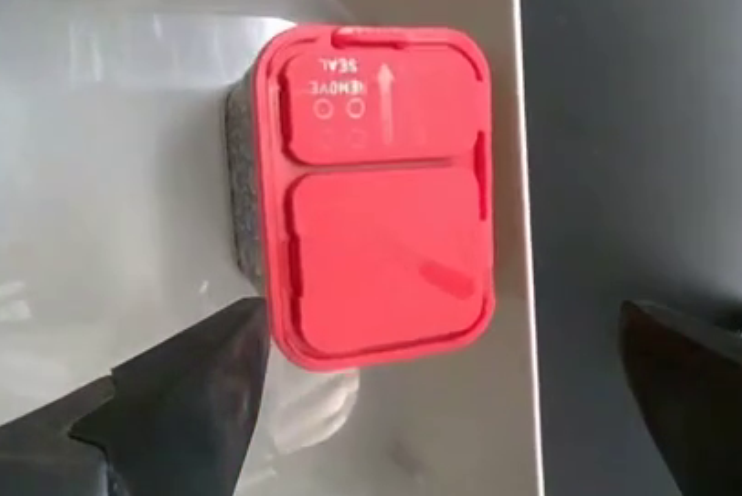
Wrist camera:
The red-lidded patterned spice tin @ (375, 193) right of the gripper? (Y/N) N
From this vantage point, how far off is the red-lidded patterned spice tin @ (375, 193)? Tell me briefly. About 11.6 cm from the camera.
